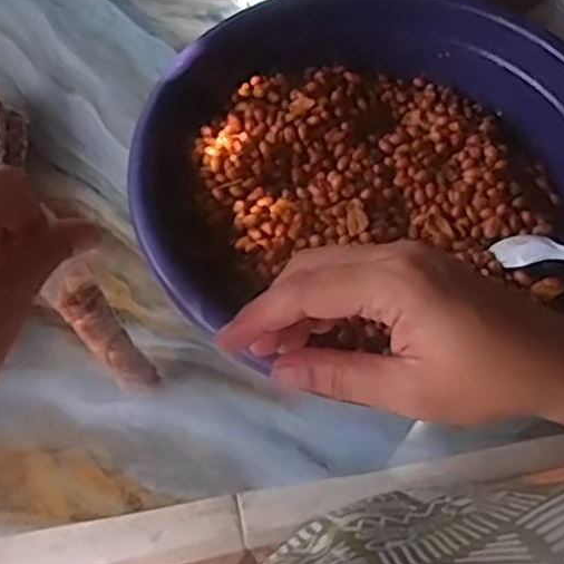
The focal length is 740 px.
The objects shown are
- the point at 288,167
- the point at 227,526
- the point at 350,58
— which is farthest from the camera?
the point at 350,58

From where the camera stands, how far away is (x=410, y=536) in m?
0.338

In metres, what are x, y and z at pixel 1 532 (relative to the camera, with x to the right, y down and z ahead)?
(-0.177, 0.157, 0.476)

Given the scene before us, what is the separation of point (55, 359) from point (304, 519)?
20.7cm

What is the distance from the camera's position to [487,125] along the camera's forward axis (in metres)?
0.572

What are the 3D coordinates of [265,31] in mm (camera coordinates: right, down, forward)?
(-13, -205, 591)

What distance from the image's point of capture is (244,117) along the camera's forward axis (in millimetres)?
544

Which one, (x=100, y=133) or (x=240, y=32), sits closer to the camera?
(x=240, y=32)

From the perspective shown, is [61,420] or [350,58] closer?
[61,420]

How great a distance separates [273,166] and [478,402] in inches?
11.29

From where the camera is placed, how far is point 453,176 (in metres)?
0.553

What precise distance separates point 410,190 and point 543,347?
26.3 cm

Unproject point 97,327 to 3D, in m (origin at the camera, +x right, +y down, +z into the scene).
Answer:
(-0.105, 0.025, 0.420)

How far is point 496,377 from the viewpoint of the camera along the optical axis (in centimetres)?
29.6

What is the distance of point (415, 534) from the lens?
339 mm

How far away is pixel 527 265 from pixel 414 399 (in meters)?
0.232

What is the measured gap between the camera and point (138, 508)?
48.4cm

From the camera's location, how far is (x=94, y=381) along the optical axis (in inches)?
20.70

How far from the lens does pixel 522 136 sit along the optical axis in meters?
0.588

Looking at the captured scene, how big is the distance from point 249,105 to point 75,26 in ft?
0.782

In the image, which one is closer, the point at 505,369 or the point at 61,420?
the point at 505,369

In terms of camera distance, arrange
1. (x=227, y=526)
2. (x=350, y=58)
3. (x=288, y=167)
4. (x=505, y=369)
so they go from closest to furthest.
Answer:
(x=505, y=369) < (x=227, y=526) < (x=288, y=167) < (x=350, y=58)
